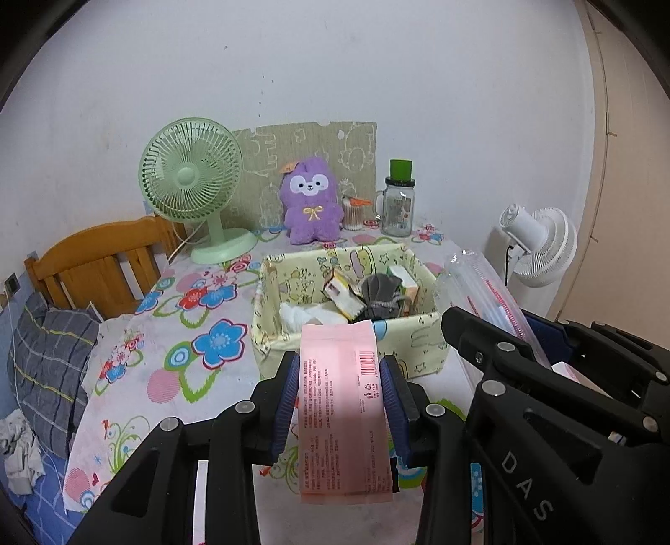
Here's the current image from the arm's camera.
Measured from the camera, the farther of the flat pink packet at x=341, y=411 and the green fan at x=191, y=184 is the green fan.
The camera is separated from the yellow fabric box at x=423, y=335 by 23 centimetres.
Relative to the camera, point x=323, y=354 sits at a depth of 12 centimetres.
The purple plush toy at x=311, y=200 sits 56 centimetres from the camera.
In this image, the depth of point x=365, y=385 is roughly 11 centimetres.
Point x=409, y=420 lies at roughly 7 centimetres from the camera.
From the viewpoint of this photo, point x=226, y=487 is 4 centimetres away.
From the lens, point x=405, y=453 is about 6 centimetres away.
